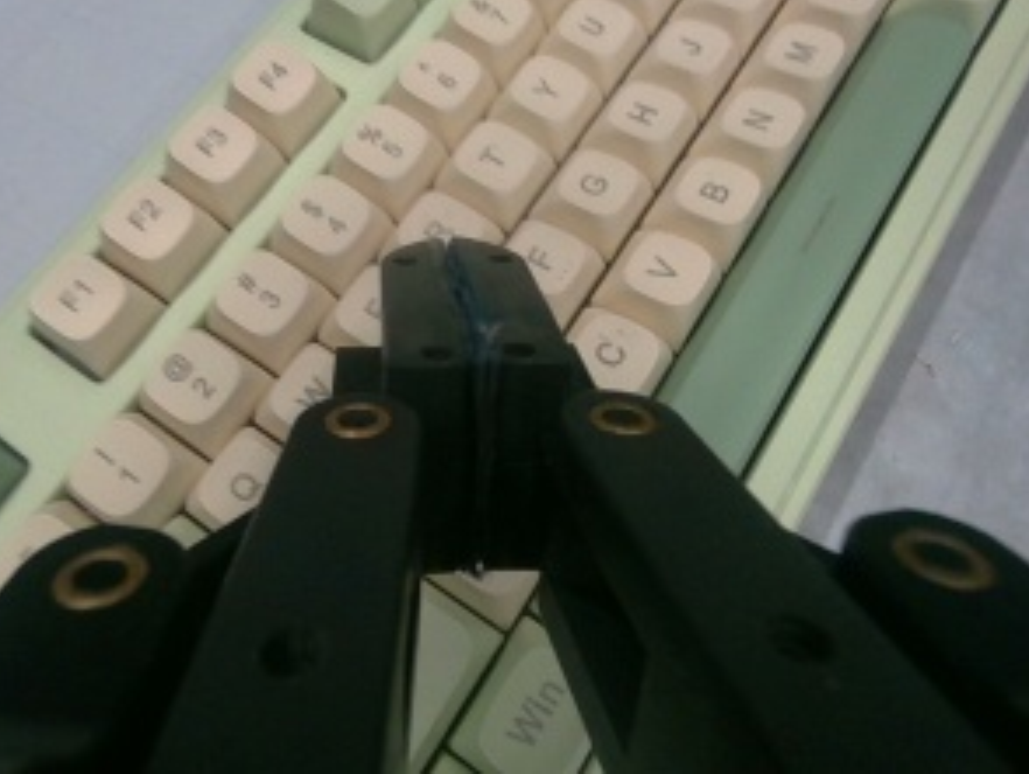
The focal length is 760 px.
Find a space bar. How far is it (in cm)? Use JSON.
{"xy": [736, 365], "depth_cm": 12.6}
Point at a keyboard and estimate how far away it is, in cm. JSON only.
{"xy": [691, 113], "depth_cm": 14.7}
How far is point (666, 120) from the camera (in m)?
0.144
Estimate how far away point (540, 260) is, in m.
0.135
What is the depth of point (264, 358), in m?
0.134
